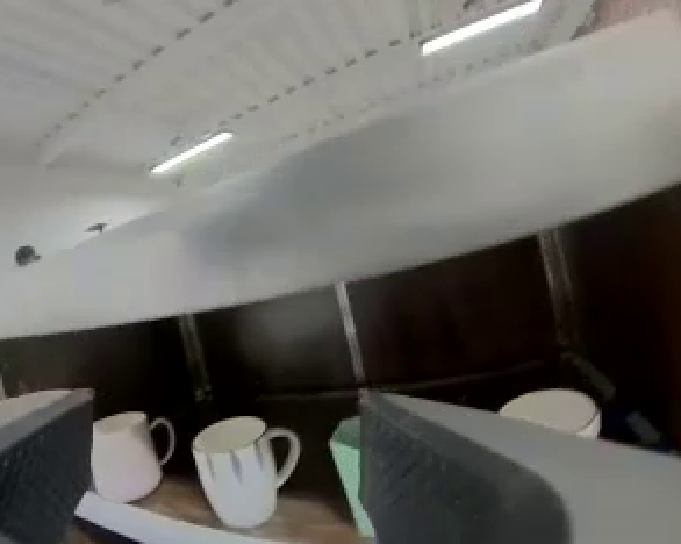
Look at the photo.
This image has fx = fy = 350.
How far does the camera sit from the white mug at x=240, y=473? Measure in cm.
approximately 29.6 centimeters

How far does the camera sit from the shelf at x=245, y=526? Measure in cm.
approximately 31.5 centimeters

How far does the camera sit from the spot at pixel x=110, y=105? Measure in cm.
approximately 245.4 centimeters

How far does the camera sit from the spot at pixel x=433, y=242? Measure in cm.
approximately 17.1 centimeters

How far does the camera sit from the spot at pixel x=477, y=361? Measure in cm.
approximately 61.2 centimeters

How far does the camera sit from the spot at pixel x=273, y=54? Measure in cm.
approximately 297.1 centimeters

